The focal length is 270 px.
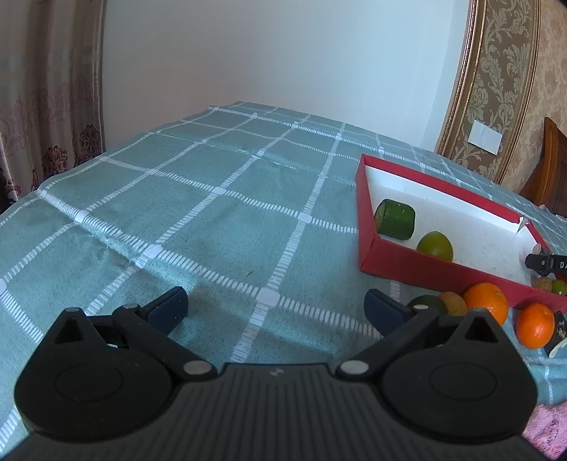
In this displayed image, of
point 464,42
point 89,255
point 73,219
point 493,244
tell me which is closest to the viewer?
point 89,255

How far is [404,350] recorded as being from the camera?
0.070 m

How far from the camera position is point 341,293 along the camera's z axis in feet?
0.592

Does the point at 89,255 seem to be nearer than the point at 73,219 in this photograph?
Yes

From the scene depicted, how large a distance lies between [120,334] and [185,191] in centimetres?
19.0

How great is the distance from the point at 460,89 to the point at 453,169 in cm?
37.8

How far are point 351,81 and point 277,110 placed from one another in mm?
319

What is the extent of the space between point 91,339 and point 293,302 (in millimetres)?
125

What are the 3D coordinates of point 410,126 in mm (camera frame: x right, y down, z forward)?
(454, -367, 828)

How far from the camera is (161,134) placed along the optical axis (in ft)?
1.218

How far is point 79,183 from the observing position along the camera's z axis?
23.0 centimetres

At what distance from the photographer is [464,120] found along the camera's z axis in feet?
2.338

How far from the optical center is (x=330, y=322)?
159mm

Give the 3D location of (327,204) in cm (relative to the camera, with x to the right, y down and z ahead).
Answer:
(4.7, -2.8, 28.0)

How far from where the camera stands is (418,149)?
602 millimetres

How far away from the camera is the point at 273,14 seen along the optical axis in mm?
625

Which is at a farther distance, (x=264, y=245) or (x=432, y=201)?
(x=432, y=201)

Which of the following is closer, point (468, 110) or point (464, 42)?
point (464, 42)

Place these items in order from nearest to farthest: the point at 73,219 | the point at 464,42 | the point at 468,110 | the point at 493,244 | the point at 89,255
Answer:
1. the point at 89,255
2. the point at 73,219
3. the point at 493,244
4. the point at 464,42
5. the point at 468,110

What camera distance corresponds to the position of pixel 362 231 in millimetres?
224

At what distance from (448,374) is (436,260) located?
0.466 feet

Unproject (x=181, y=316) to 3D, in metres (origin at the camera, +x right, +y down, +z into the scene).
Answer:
(-0.055, 0.047, 0.134)

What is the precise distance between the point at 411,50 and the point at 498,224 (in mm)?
689
